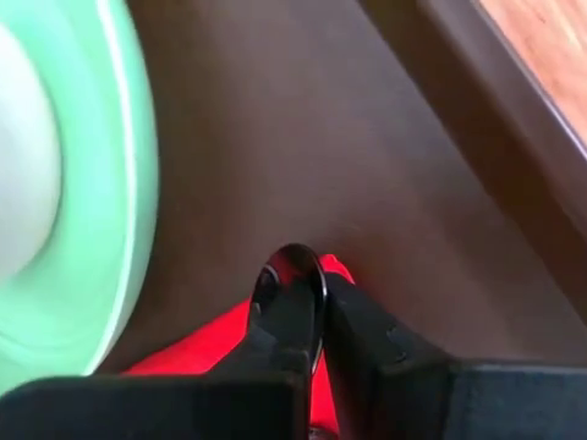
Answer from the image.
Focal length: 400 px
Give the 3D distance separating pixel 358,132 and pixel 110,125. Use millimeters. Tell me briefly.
Taking depth into account, pixel 358,132 and pixel 110,125 are 110 mm apart.
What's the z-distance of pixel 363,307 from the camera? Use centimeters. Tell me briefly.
The z-distance from the camera to pixel 363,307 is 8.2 cm.
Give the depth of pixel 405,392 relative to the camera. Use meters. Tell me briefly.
The range from the camera to pixel 405,392 is 0.050 m.
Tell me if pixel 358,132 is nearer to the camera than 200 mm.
yep
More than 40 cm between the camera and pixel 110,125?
nope
